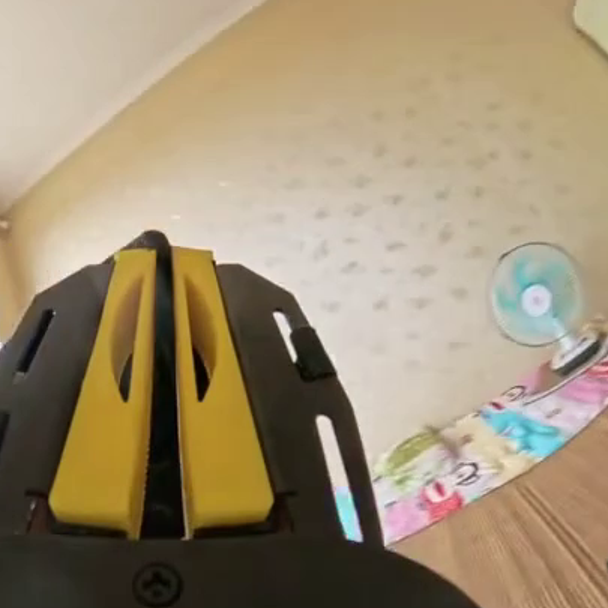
- At what distance from the camera does the point at (267, 138) appear (feet)? Reply in plain English.
- 9.0 feet from the camera.
- At what distance from the camera does the point at (421, 255) appear (feet)? Reply in plain English.
- 8.2 feet from the camera.
- At what distance from the camera does the point at (74, 120) appear (feet)? Reply in plain English.
- 9.5 feet from the camera.
- At what distance from the camera does the point at (62, 140) appear (feet)? Reply in plain English.
- 9.8 feet from the camera.
- At what distance from the camera does the point at (445, 47) appear (feet)? Reply in plain English.
- 8.2 feet from the camera.
